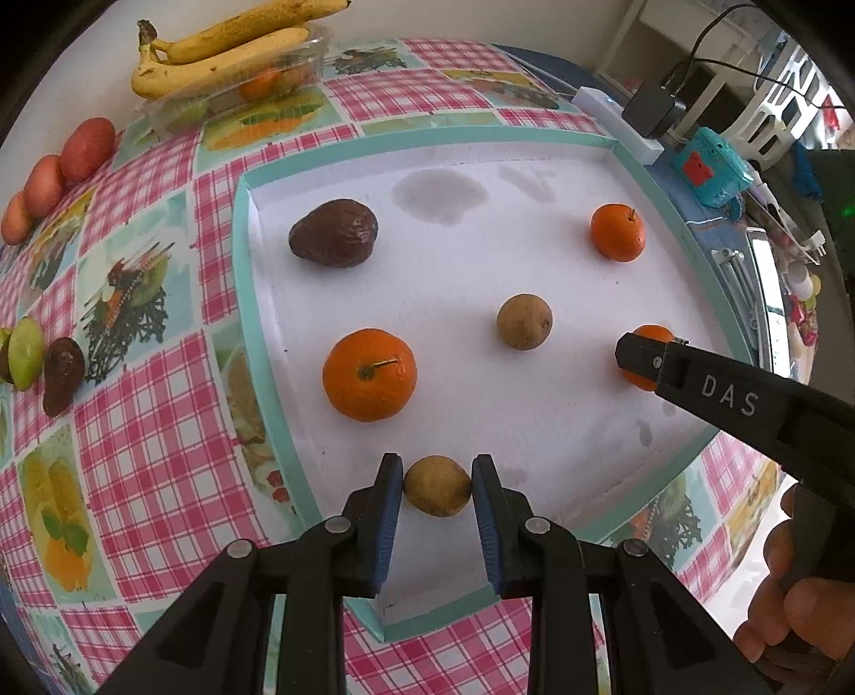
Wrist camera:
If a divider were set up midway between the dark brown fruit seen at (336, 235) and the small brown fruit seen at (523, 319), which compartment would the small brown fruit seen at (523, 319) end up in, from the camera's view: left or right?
right
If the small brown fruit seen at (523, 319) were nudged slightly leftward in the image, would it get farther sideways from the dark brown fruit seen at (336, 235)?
no
